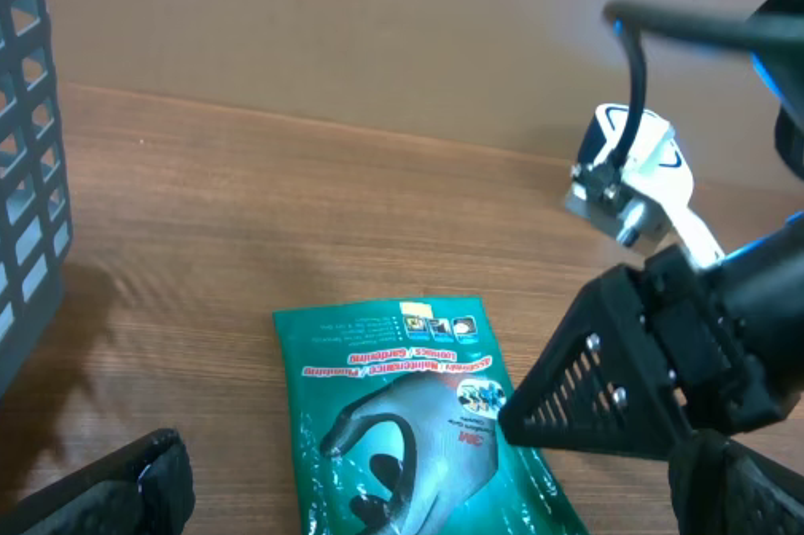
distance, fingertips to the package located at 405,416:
18.3 cm
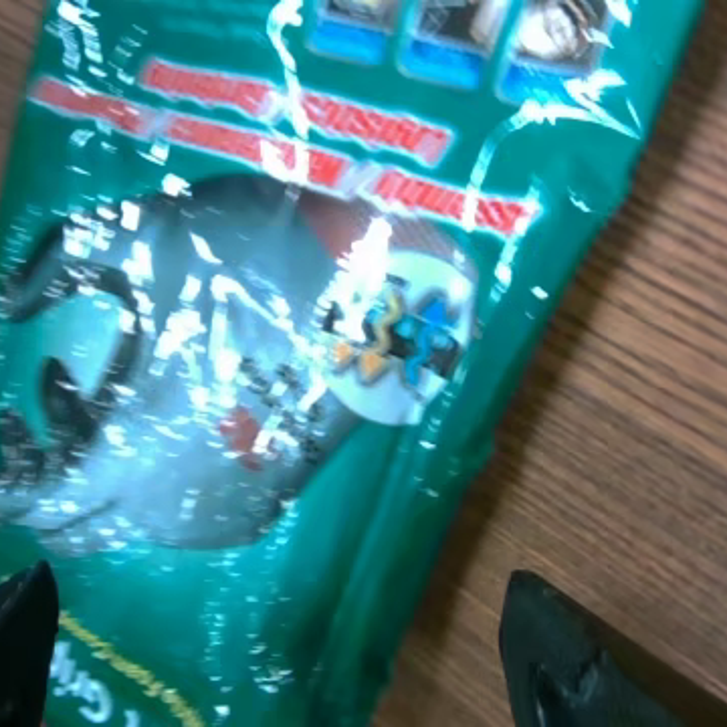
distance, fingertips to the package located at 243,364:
5.1 cm
